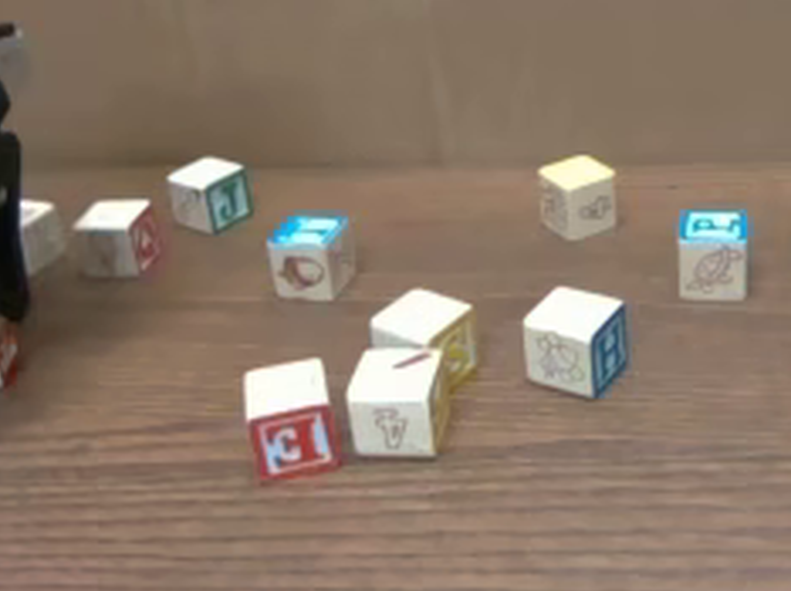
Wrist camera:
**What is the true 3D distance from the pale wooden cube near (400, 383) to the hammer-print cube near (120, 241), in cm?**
22

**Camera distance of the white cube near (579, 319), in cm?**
43

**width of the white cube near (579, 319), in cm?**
4

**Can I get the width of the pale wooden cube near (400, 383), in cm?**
4

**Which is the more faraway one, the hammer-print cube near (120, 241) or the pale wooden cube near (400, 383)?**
hammer-print cube

